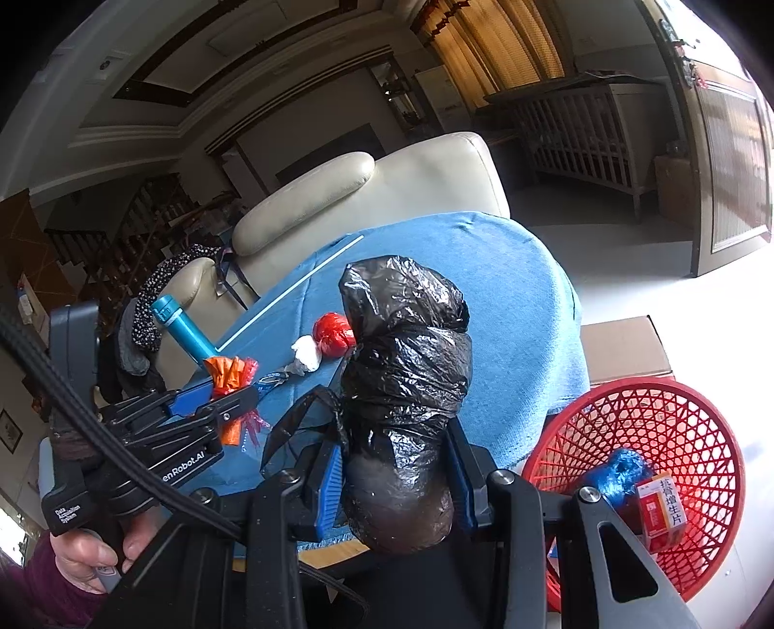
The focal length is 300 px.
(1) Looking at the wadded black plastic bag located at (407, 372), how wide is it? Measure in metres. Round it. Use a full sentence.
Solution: The real-world width of the wadded black plastic bag located at (407, 372) is close to 0.04 meters.
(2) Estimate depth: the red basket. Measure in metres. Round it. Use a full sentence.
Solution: The red basket has a depth from the camera of 0.24 meters.
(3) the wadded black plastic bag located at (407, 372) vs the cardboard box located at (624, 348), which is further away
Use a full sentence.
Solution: Between the cardboard box located at (624, 348) and the wadded black plastic bag located at (407, 372), the one that lies farther from the camera is the cardboard box.
